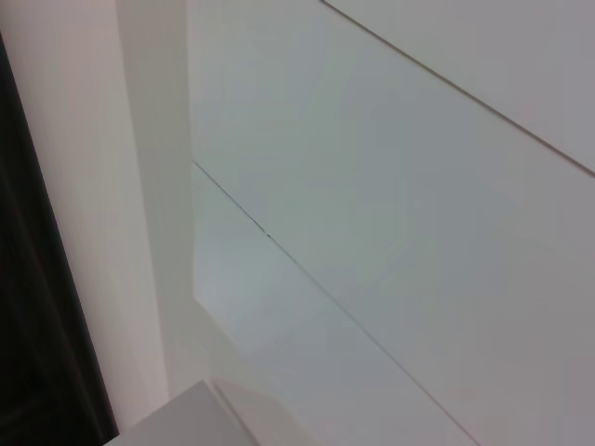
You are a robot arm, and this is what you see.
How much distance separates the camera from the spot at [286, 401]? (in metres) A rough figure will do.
1.06 metres.
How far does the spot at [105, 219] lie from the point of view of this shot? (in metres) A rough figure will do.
1.43 metres.
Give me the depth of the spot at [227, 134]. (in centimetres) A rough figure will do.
78 centimetres.
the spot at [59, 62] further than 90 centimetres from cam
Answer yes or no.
Yes.
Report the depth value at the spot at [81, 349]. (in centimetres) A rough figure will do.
227 centimetres.
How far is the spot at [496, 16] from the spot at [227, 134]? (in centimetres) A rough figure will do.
44 centimetres.
